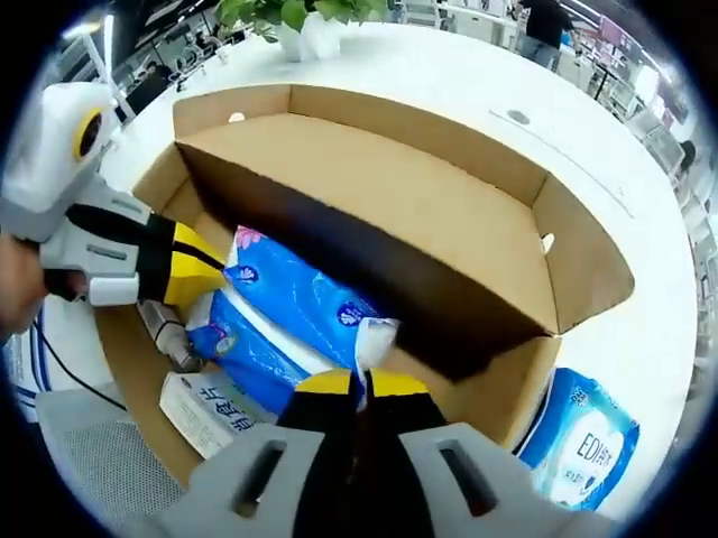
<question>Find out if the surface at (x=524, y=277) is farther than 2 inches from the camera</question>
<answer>Yes</answer>
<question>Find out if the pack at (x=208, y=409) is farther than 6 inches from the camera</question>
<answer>No</answer>
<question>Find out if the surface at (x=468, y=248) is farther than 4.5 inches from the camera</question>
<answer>No</answer>
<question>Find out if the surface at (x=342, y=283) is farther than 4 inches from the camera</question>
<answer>Yes</answer>
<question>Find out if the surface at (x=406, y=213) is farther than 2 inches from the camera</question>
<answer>Yes</answer>
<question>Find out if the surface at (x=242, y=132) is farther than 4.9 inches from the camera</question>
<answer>Yes</answer>
